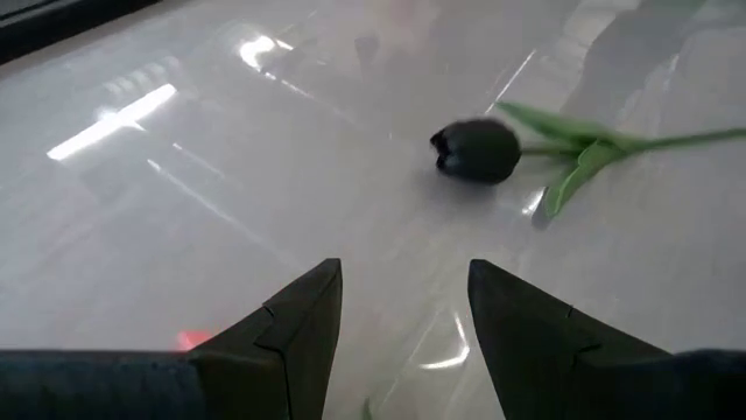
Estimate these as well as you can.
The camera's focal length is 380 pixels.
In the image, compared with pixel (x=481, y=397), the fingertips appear higher.
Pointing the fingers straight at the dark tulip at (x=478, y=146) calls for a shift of 4.2 centimeters to the right and 2.1 centimeters up.
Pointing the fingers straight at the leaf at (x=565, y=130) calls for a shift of 10.8 centimeters to the right and 2.4 centimeters up.
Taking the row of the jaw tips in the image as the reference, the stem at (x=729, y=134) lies above it.
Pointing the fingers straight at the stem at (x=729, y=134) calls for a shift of 24.3 centimeters to the right and 1.7 centimeters up.
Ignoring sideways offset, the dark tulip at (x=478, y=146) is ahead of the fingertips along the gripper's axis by 9.7 centimeters.
